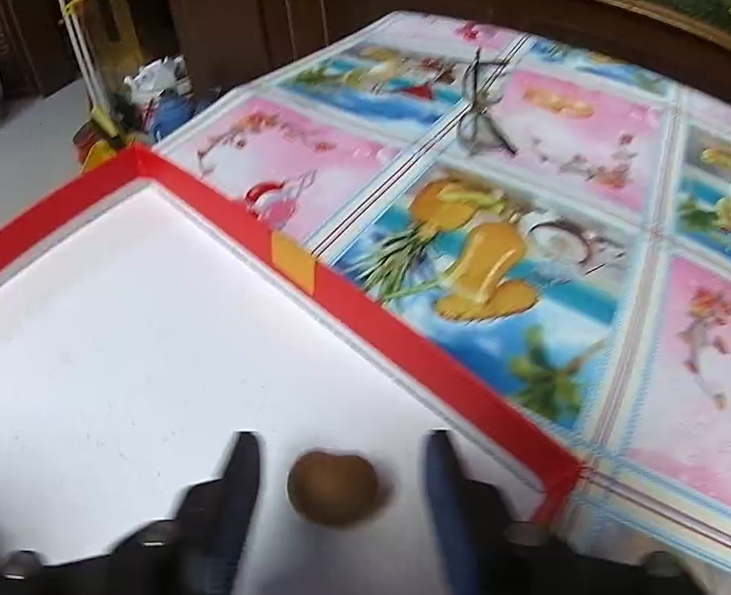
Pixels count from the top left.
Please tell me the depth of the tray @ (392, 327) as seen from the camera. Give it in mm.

roughly 149 mm

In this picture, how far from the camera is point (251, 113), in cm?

roughly 29.4 cm

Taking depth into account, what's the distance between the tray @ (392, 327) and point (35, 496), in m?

roughly 0.139 m

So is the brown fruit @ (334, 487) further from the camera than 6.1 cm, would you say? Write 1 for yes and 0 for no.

1

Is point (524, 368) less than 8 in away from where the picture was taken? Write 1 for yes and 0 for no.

1

